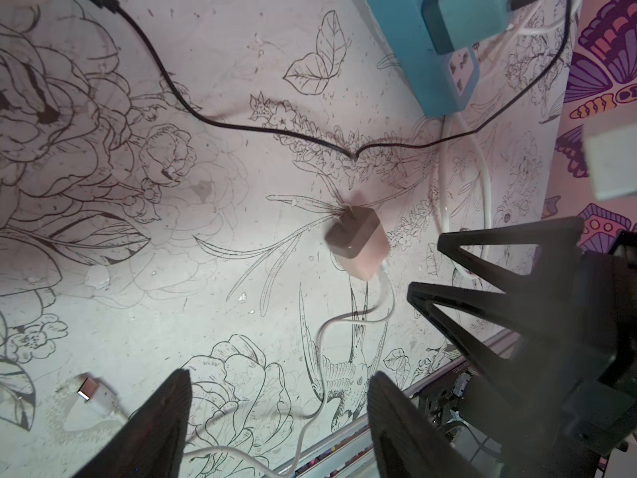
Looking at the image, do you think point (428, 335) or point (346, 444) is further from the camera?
point (428, 335)

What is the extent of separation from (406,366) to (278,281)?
0.231 m

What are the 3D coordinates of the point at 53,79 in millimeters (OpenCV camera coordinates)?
(-120, -68, 104)

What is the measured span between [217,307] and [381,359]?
20.8 centimetres

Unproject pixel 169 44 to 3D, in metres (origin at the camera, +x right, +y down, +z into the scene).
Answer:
(-0.080, -0.097, 0.132)

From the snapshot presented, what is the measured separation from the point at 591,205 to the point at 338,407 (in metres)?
0.592

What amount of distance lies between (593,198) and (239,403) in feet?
2.250

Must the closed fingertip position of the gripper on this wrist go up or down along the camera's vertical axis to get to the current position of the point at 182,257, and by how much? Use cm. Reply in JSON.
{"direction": "up", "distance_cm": 3.9}

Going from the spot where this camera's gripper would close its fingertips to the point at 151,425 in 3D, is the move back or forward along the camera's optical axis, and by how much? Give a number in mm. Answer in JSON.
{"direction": "back", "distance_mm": 31}

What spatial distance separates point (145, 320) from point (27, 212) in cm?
7.7

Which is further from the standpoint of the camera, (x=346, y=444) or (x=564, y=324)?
(x=346, y=444)

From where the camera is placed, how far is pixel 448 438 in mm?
460

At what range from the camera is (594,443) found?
152mm

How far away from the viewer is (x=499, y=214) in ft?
1.486

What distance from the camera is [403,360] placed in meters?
0.343

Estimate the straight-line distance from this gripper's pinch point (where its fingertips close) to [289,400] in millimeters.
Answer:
160

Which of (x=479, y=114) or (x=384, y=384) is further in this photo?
(x=479, y=114)

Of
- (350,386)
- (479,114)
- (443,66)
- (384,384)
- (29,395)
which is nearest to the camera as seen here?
(384,384)

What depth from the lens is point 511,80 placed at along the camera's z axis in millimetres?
403

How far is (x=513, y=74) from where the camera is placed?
1.319 ft

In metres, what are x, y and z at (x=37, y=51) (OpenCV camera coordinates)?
(-0.123, -0.077, 0.099)

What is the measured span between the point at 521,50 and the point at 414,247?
0.315 m

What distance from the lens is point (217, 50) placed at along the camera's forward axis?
0.148 meters

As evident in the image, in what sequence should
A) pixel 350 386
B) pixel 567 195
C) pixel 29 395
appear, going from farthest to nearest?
1. pixel 567 195
2. pixel 350 386
3. pixel 29 395

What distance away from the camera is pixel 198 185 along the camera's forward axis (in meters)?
0.153

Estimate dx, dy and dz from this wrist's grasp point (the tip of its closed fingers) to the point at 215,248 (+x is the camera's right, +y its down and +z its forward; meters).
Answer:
(-0.054, -0.043, 0.072)

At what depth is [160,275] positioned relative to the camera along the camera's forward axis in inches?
5.80
